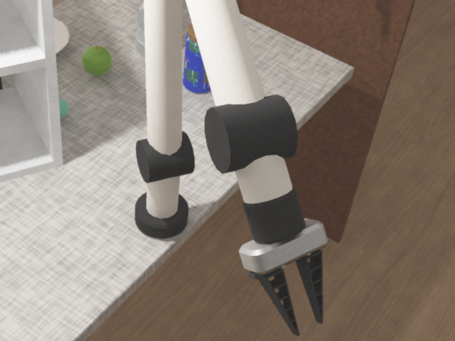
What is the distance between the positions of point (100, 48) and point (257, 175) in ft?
2.98

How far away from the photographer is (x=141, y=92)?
5.403 feet

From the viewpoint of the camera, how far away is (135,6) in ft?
6.14

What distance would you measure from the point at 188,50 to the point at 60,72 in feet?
0.94

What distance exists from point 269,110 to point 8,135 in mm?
812

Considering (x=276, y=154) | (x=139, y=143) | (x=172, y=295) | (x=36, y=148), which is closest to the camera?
(x=276, y=154)

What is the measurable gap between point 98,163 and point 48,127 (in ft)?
0.41

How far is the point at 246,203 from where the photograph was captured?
85.0 cm

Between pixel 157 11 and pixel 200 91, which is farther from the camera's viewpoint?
pixel 200 91

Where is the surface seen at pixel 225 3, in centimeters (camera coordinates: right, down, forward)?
(-0.3, -18.6, 87.5)

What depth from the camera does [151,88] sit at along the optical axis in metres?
1.19

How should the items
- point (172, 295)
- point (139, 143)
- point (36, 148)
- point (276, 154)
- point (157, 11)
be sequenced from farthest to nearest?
point (172, 295)
point (36, 148)
point (139, 143)
point (157, 11)
point (276, 154)

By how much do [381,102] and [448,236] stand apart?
706mm

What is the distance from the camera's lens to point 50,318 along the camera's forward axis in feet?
4.04

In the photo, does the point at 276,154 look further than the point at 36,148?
No

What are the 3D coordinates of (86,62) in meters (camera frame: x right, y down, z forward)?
(-0.294, -0.226, 1.636)

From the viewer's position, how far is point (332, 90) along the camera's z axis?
5.670 feet

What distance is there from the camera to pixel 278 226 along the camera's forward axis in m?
0.83

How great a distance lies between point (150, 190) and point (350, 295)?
123.7cm

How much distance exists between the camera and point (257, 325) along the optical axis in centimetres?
228.7

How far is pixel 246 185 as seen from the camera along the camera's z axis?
83.7cm

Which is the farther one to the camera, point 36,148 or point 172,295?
point 172,295

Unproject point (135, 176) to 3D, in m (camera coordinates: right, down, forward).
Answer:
(-0.172, 0.011, 1.472)
